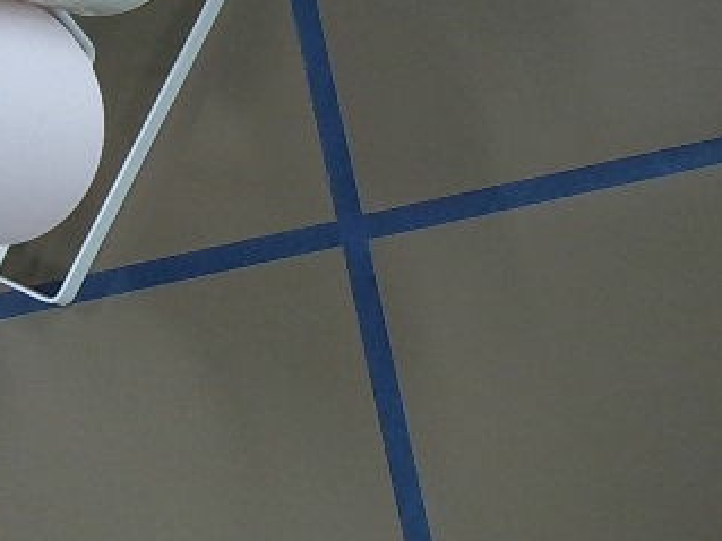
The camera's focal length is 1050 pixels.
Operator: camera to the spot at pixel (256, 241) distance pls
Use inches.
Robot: around 15.8 in
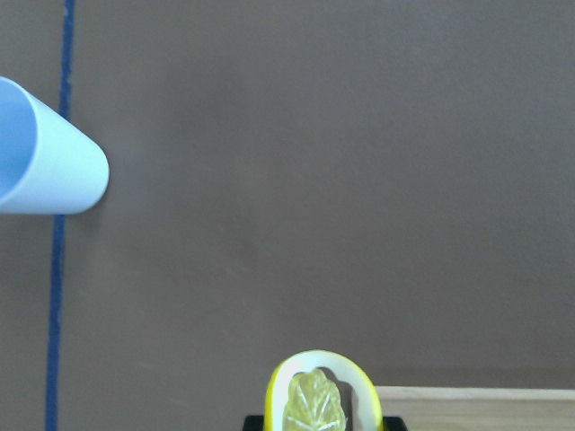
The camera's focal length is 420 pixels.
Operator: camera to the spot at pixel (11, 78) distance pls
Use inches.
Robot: around 13.1 in
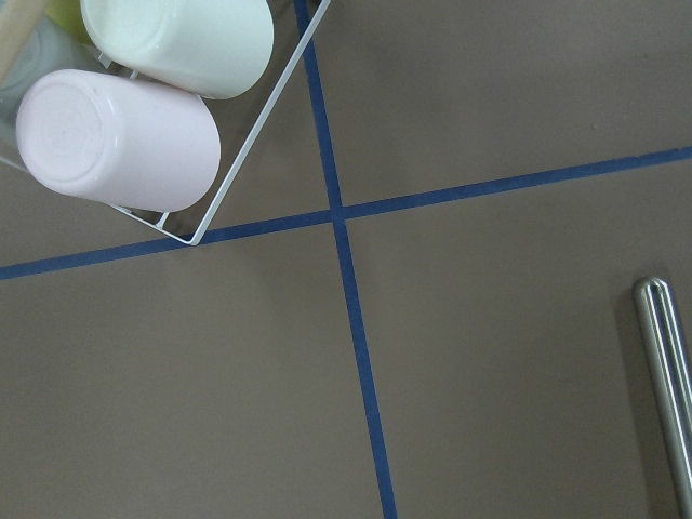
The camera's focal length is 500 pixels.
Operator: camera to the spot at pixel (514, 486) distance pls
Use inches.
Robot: around 14.5 in
